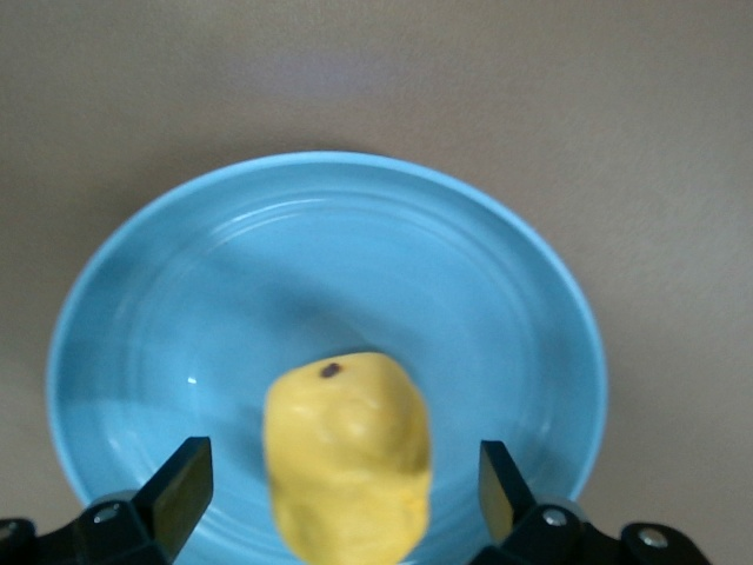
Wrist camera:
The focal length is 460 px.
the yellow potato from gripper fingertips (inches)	0.9
